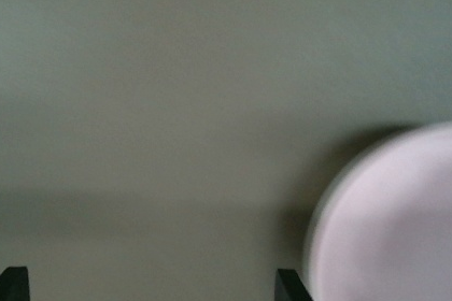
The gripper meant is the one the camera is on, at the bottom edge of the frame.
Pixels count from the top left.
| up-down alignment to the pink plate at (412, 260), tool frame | 0.042 metres down |
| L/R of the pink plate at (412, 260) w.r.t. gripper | Right |
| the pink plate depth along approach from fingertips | 0.137 metres |
